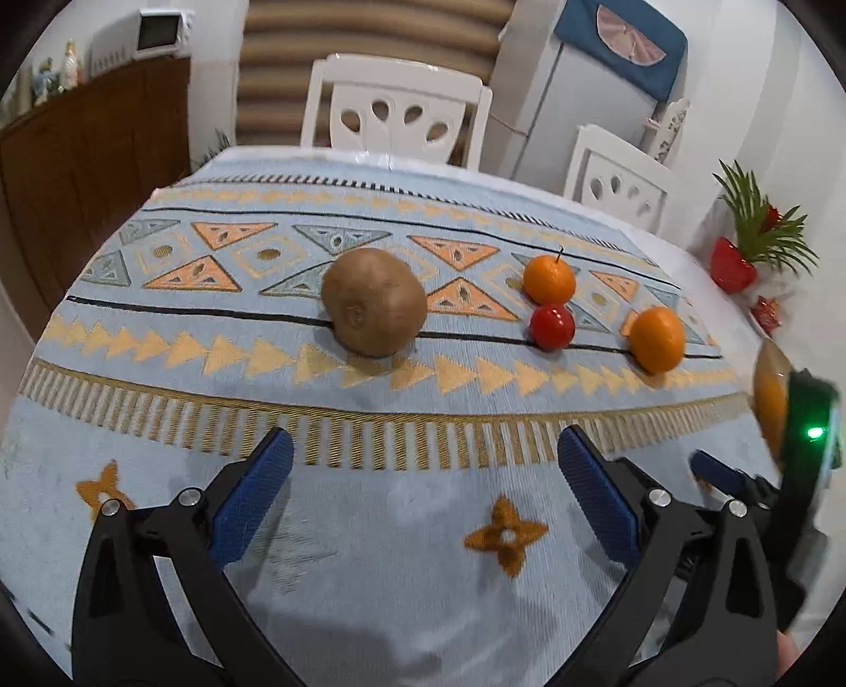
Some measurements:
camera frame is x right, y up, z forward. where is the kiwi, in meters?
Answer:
-0.024, 0.019, 0.160
